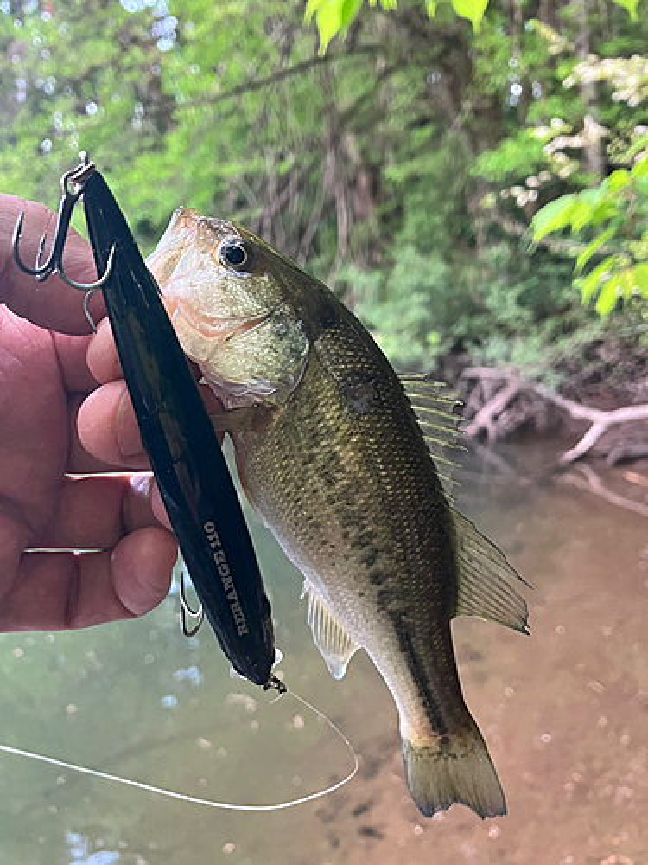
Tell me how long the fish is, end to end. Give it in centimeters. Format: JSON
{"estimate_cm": 16.2}
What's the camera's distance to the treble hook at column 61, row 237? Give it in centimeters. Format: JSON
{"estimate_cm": 14.0}
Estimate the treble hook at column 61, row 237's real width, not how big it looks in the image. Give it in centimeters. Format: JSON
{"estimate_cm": 1.8}
